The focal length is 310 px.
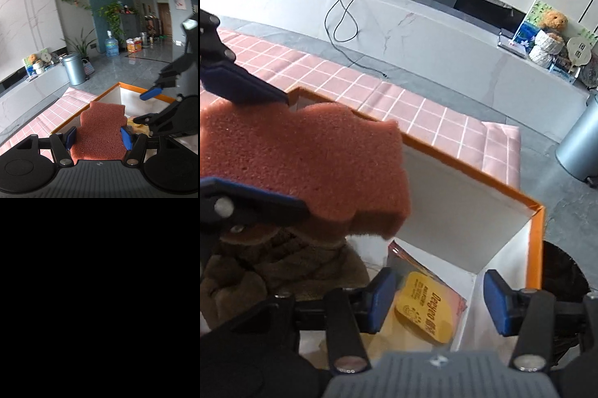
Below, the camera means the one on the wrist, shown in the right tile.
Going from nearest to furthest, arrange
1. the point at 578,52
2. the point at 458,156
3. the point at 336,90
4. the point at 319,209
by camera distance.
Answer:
the point at 319,209, the point at 458,156, the point at 336,90, the point at 578,52

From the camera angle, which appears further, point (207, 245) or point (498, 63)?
point (498, 63)

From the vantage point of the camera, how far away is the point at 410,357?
0.202 ft

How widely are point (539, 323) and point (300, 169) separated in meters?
0.116

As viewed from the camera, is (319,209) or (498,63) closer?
(319,209)

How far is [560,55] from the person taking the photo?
1230 mm

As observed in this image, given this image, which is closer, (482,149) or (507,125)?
(482,149)

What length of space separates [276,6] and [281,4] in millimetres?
41

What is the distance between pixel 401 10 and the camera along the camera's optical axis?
123.5 cm

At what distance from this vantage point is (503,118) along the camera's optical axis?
1.404 metres

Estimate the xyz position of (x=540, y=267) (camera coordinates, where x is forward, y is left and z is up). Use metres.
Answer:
(0.172, -0.087, -0.043)

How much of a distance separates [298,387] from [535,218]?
20.1 centimetres

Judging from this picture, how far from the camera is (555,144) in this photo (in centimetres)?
142.4

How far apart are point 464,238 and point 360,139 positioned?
14.6cm

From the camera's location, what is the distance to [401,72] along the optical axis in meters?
1.431

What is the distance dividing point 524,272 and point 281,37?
169.1cm

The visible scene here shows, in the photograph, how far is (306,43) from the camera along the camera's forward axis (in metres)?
1.404

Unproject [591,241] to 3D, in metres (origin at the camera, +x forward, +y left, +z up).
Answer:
(1.034, -0.758, -0.170)

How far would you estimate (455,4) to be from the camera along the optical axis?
135.6 centimetres

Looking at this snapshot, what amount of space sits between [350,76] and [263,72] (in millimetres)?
145

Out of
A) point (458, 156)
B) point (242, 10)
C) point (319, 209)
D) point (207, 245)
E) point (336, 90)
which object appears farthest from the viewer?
point (242, 10)

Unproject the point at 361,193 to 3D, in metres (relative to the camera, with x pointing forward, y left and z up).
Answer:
(0.141, 0.017, 0.003)

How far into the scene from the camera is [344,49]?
4.732ft
